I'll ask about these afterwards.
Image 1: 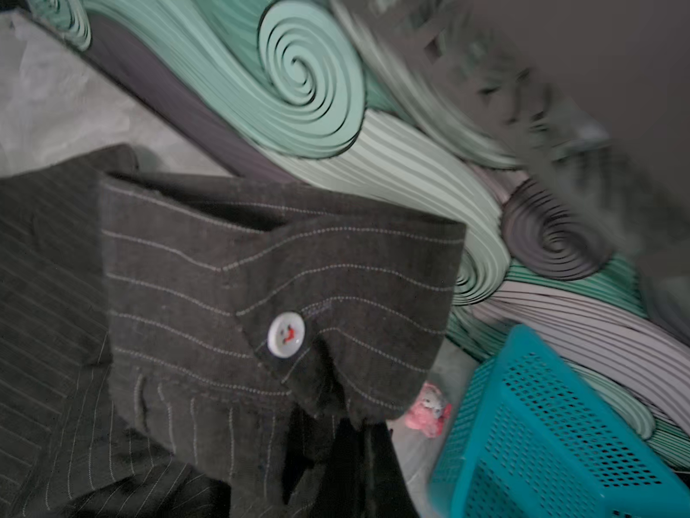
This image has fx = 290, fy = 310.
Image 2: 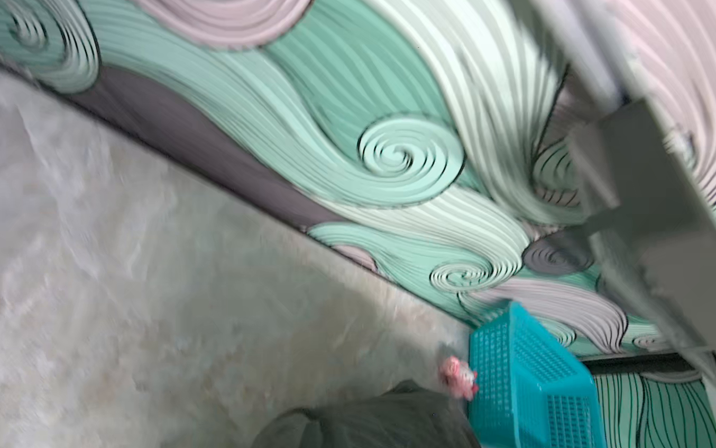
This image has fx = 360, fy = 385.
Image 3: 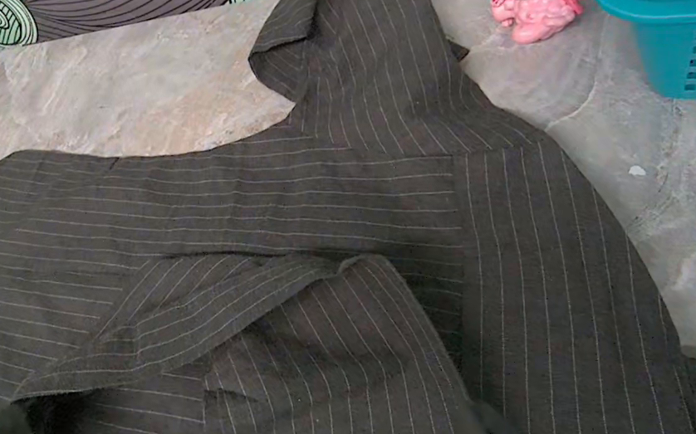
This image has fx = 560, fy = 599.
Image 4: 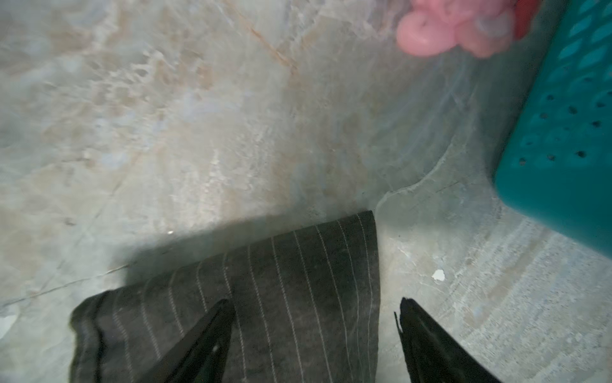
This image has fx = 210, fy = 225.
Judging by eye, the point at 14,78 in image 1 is 38.9 cm from the camera.
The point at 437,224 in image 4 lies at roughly 13.0 cm from the camera.
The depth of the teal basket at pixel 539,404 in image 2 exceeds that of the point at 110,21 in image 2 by 53.6 cm.
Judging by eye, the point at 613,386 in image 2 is 86.6 cm from the camera.
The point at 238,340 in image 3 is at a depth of 39.9 cm.
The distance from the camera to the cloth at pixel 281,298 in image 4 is 10.1 cm.
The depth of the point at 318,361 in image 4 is 10.1 cm.
